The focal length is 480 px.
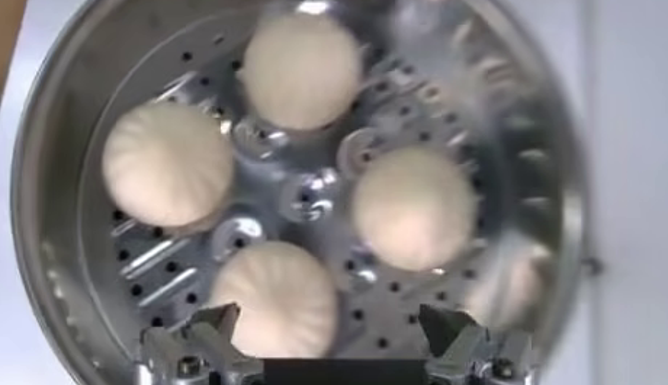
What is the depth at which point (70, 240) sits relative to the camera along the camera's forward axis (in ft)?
0.87

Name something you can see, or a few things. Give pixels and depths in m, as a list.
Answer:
- steamer (477,64): 0.308 m

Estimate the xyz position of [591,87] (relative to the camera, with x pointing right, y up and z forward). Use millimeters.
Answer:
(284, 115, 541)

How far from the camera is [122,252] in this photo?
0.29m

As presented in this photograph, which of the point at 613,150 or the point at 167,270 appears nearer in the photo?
the point at 167,270

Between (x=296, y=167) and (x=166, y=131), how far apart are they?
91 millimetres

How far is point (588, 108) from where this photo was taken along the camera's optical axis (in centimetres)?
53.5

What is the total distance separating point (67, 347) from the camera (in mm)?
205

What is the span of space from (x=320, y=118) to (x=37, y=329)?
31.5 cm

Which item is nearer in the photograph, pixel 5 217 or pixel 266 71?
pixel 266 71

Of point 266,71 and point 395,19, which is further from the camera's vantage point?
point 395,19

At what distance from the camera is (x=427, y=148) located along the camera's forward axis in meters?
0.30

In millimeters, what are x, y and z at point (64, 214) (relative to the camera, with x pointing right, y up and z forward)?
(-155, -13, 264)

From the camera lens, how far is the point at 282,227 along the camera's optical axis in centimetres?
30.6

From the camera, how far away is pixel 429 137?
1.084 feet

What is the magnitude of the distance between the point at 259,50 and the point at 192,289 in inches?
6.06

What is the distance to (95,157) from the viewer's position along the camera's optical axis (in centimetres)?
28.9

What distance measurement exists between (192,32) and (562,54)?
42.0cm
